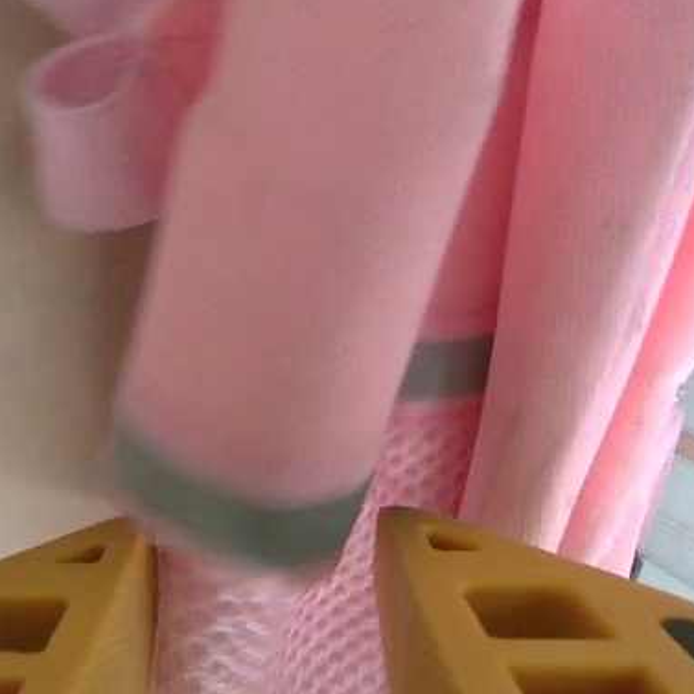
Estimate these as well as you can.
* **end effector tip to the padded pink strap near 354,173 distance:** 52 millimeters
